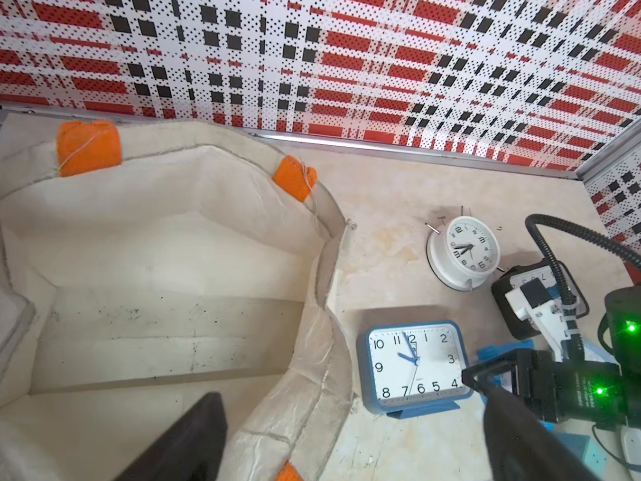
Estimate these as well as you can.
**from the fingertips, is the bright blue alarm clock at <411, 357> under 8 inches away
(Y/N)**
N

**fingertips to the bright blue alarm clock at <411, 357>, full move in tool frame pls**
right by 3.0 inches, down by 9.8 inches, forward by 9.8 inches

